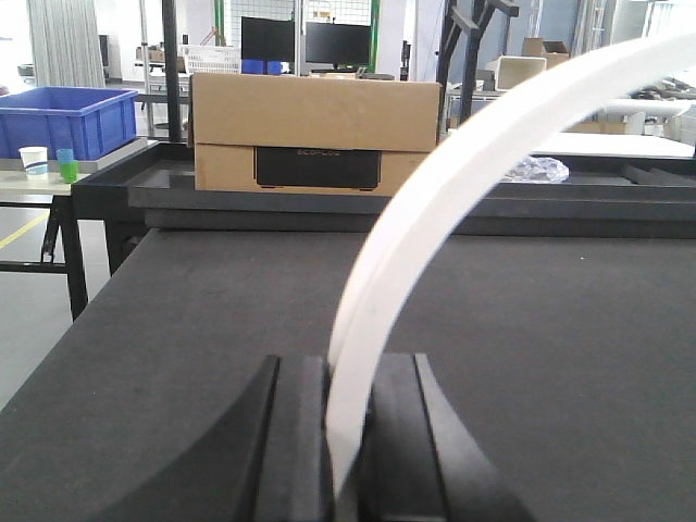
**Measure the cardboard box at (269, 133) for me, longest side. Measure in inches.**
Estimated 17.6 in.

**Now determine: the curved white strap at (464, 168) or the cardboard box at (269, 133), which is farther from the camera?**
It would be the cardboard box.

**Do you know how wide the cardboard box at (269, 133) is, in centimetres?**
My estimate is 20.8 cm.

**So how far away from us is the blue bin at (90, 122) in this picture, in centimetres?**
Looks like 150.2 cm.

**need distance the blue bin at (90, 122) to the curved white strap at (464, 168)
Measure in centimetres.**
I get 161.5 cm.

